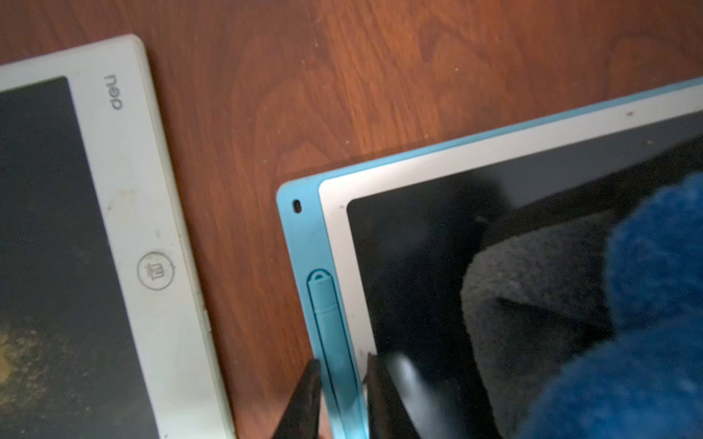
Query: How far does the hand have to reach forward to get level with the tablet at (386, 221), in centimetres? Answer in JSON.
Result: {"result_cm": 2.2}
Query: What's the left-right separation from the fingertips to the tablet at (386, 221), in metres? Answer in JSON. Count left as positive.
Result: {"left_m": -0.015}
